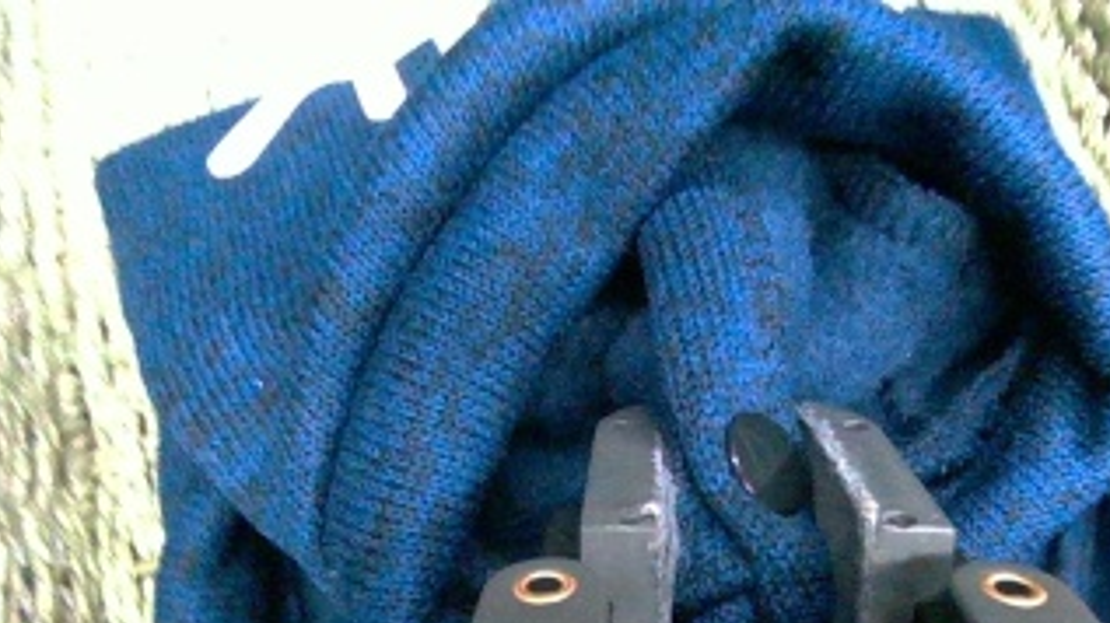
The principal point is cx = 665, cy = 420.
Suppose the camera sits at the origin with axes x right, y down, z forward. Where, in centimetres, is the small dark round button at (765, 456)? (1.2, 0.4, 9.2)
